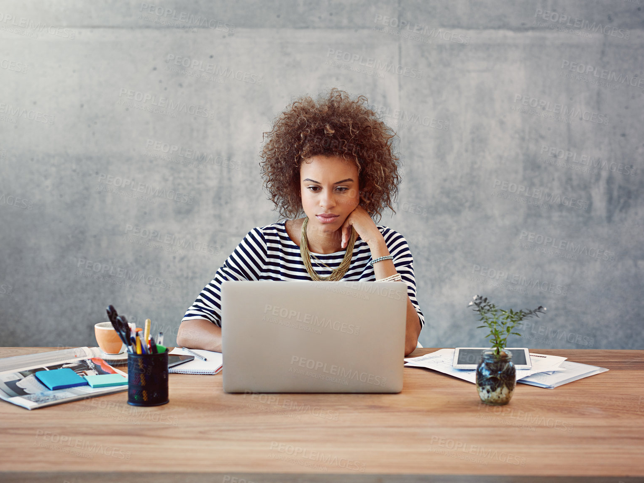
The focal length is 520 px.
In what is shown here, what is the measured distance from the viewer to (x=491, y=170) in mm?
3161

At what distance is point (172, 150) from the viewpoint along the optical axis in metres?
3.22

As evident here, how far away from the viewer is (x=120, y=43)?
3189mm

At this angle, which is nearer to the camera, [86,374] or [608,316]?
[86,374]

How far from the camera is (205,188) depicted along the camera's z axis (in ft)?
10.6

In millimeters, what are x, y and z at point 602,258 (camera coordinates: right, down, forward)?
(1729, 102, 3161)

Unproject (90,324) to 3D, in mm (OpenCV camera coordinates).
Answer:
(-1436, 517, 3254)

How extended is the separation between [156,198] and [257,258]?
1634 mm

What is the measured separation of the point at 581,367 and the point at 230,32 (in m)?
2.75

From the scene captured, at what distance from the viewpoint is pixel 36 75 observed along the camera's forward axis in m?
3.21

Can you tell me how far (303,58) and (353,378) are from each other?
2.57m

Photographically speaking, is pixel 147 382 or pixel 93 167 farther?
pixel 93 167

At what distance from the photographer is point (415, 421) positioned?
2.88 feet

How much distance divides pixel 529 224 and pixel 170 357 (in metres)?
2.51

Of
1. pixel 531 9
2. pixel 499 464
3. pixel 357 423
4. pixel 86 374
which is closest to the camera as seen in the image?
pixel 499 464

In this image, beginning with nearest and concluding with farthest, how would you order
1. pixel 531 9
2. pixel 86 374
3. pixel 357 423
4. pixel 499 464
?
1. pixel 499 464
2. pixel 357 423
3. pixel 86 374
4. pixel 531 9

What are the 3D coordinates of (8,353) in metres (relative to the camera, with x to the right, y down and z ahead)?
(-0.84, 0.30, 1.42)

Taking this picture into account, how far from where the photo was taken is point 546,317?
3190 mm

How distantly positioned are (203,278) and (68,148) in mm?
1139

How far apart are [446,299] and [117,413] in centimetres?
254

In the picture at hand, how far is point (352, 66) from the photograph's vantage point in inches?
125

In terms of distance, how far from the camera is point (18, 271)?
324 centimetres
